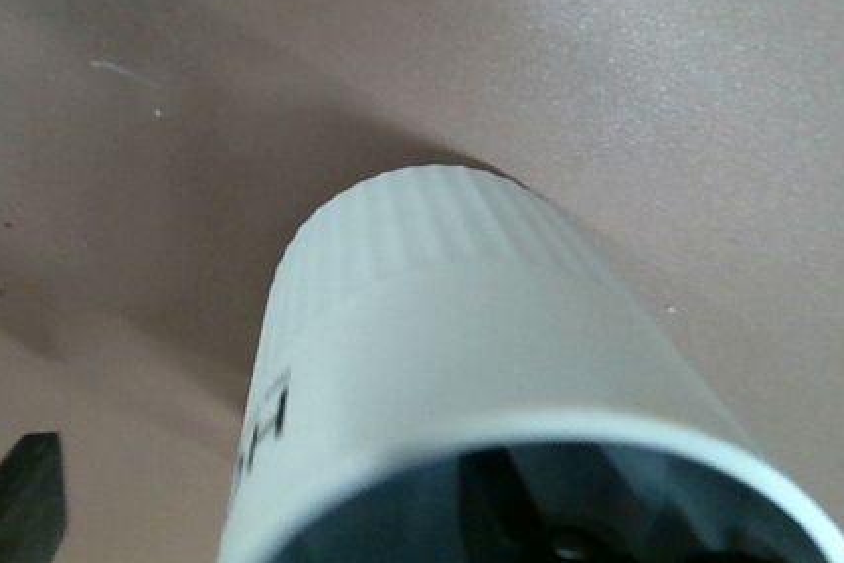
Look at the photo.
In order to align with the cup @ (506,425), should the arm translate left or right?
I'd say right.
